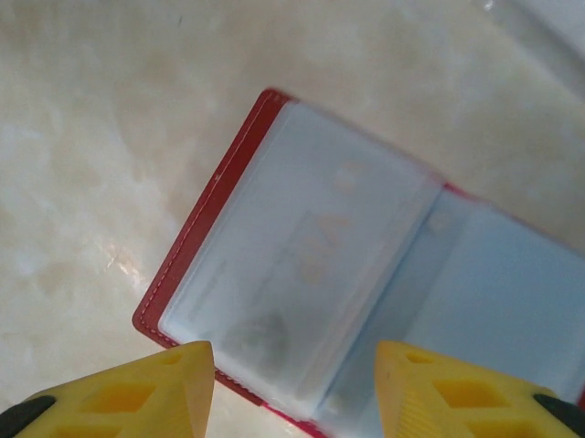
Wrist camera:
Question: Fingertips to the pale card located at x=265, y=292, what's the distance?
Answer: About 3.6 centimetres.

